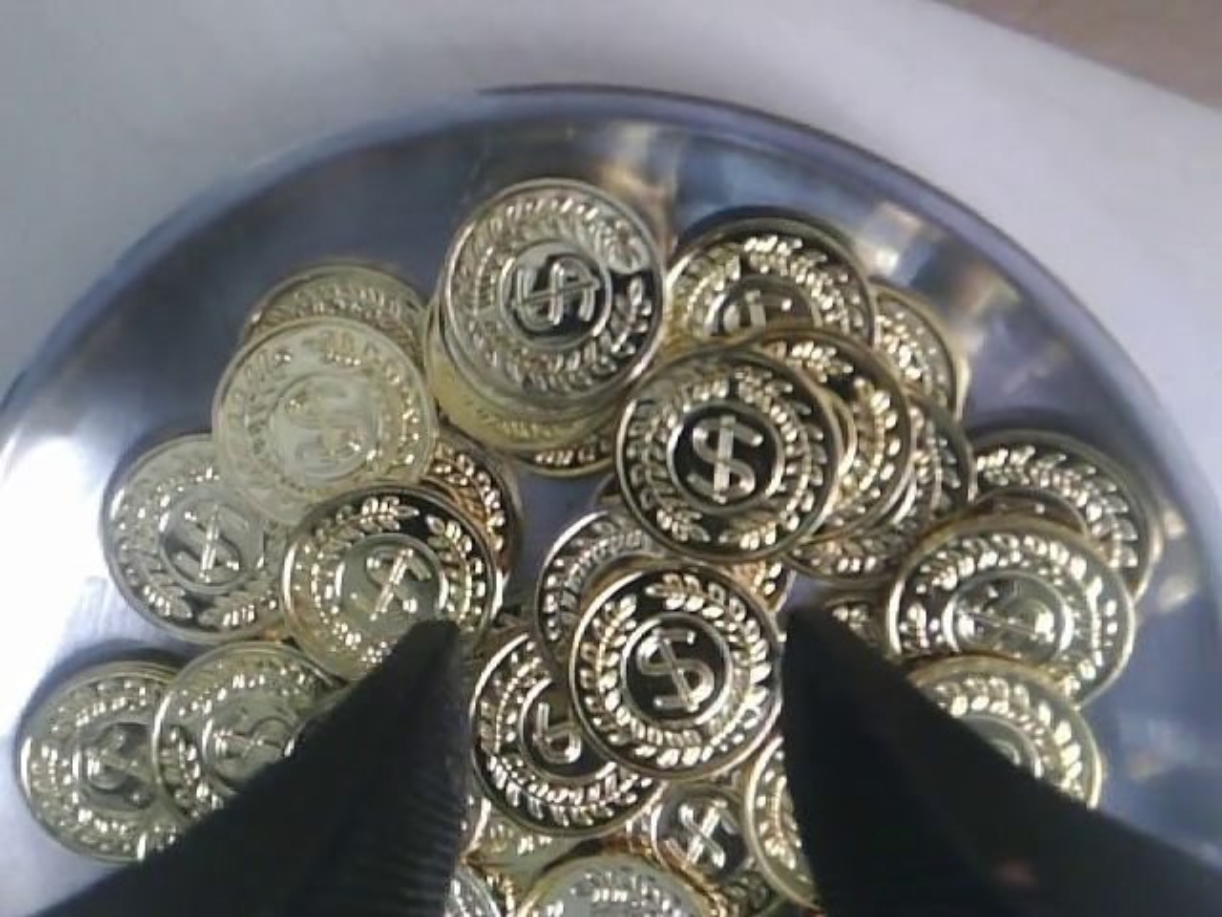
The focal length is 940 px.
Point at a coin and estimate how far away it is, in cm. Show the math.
Position in the image: (193, 554)
Edge pixels: (128, 468), (259, 633)
Size in the image = √((259 - 128)² + (633 - 468)²) = 211 px
Physical size ≈ 3.4 cm
Distance = focal length · physical size / size in the image = 940 · 3.4 / 211 = 15.1 cm
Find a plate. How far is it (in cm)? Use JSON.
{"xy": [125, 373], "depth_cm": 15.3}
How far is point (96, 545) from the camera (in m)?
0.156
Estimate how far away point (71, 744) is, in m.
0.157
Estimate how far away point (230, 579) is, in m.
0.156
